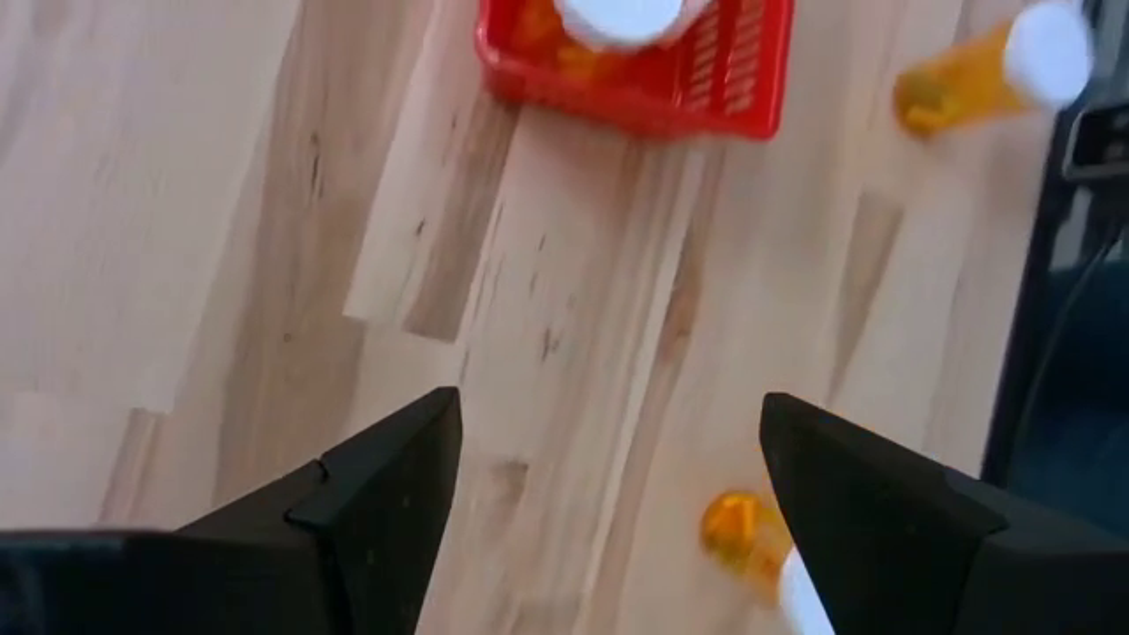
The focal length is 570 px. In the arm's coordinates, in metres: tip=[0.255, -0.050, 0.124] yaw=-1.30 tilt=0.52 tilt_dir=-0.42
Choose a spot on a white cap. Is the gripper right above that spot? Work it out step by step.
White cap: at (1048, 52)
Spot straight below the gripper: (484, 382)
Gap right in the image: about 0.230 m
Gap up in the image: about 0.141 m
Image right, in the arm's axes = (cos(yaw), sin(yaw)) = (cos(-1.30), sin(-1.30)) = (0.267, -0.964)
Image up, in the arm's axes = (-sin(yaw), cos(yaw)) = (0.964, 0.267)
Move = gap right * image right + gap up * image up = 0.230 * (0.267, -0.964) + 0.141 * (0.964, 0.267) = (0.197, -0.184) m
New position = tip + move = (0.255, -0.050) + (0.197, -0.184) = (0.452, -0.234) m
Length of the move = sqrt(0.197^2 + (-0.184)^2) = 0.270 m
Lined up (within 0.02 m)? 0.270 >= 0.02, so no
